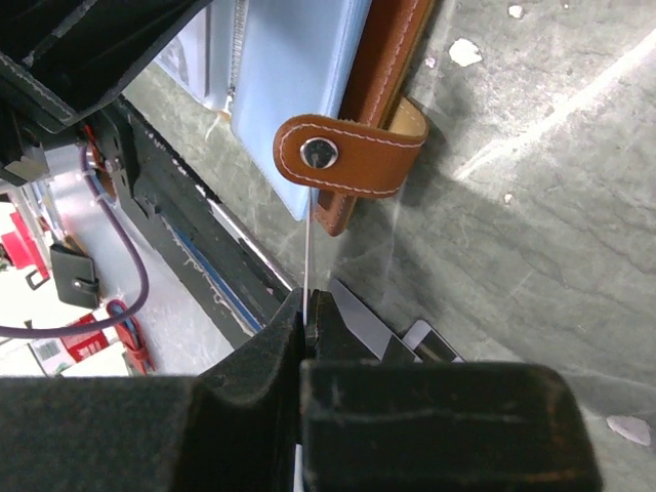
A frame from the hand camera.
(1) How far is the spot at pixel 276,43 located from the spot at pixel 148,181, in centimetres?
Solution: Around 21.5 cm, point to point.
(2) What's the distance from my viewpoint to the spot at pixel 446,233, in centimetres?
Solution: Somewhere near 13.7 cm.
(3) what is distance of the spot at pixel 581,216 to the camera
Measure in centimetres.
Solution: Looks like 10.3 cm.
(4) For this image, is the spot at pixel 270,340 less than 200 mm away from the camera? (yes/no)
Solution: yes
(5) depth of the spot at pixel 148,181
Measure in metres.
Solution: 0.328 m or so.
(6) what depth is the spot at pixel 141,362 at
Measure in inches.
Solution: Roughly 25.5 in from the viewpoint.
